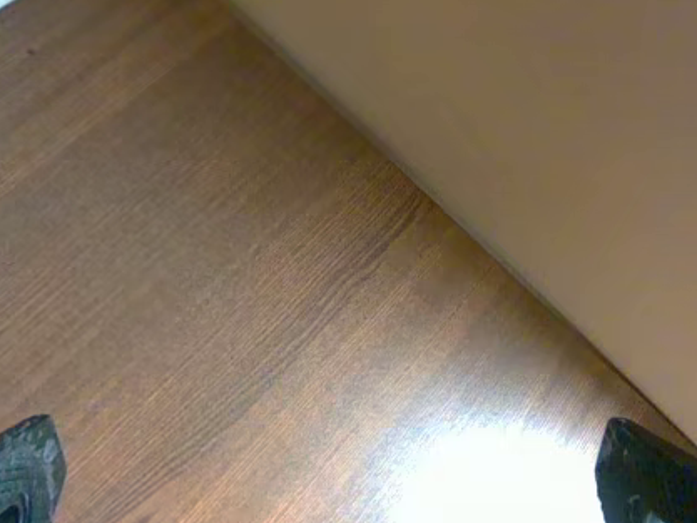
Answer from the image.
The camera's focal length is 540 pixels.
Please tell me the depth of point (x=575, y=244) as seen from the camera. 18 in
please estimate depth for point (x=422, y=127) 19 in
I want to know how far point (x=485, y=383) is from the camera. 20 in
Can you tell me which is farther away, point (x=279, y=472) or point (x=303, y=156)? point (x=303, y=156)
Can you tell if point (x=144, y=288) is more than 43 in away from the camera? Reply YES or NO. NO
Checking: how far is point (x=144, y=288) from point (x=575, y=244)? 14 in
